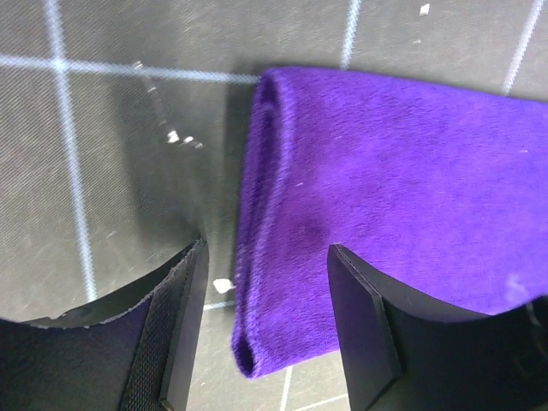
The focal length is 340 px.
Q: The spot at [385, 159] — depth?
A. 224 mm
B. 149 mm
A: B.
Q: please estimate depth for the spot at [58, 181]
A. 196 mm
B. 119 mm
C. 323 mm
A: B.
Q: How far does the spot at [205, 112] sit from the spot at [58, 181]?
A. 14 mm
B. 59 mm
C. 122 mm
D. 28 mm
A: B.
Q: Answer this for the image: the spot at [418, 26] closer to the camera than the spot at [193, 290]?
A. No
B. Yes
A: A.
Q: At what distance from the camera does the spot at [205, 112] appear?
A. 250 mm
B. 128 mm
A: B.
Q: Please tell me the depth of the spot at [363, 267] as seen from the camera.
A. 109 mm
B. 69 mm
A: A.
